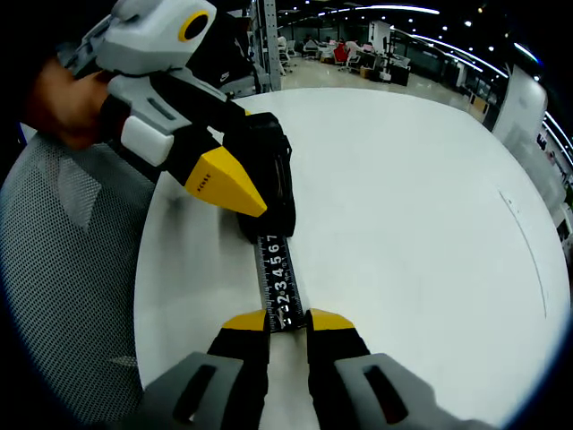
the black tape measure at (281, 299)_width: 24 mm.
